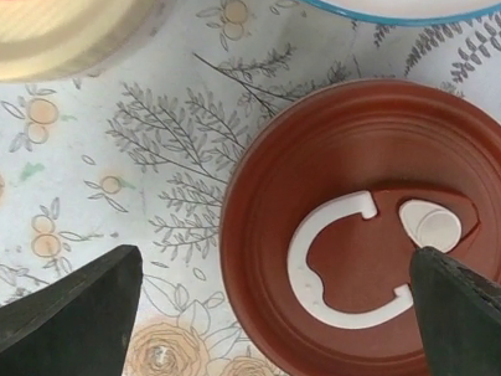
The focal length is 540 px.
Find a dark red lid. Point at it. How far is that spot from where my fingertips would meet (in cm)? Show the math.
Where the fingertips would meet: pixel (274, 259), depth: about 14.9 cm
Dark red lid: pixel (382, 237), depth: about 18.2 cm
Ahead = object depth - fingertip depth = 18.2 - 14.9 = 3.3 cm
Right of the fingertips: about 3.6 cm
Down from the fingertips: about -0.3 cm
Straight-line distance = sqrt(ahead^2 + right^2 + down^2) = sqrt(3.3^2 + 3.6^2 + (-0.3)^2) = 4.9 cm
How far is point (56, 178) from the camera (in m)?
0.238
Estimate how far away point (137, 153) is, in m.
0.237
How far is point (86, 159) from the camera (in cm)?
23.7
